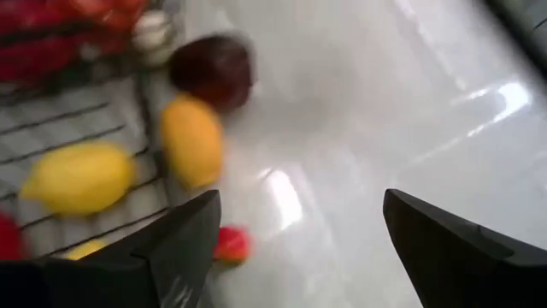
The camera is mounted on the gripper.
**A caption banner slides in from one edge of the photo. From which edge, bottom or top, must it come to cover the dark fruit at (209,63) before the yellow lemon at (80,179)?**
Top.

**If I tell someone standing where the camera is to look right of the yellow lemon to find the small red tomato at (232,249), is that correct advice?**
Yes.

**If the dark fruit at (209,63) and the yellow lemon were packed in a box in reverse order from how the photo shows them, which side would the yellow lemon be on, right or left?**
Right.

